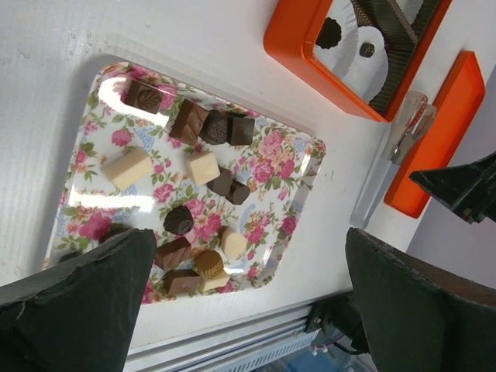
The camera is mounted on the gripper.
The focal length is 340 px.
Q1. Does the chocolate near column 191, row 115 surpass 1 centimetre in width? Return JSON.
A1. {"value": true}

Q2. From the chocolate near column 191, row 115, how far is the orange box near column 297, row 19? [cm] Roughly is fine. Return JSON.
A2. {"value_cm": 13}

Q3. Which is more close to camera, the orange box near column 297, row 19 or the flowered tray? Return JSON.
A3. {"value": "orange box"}

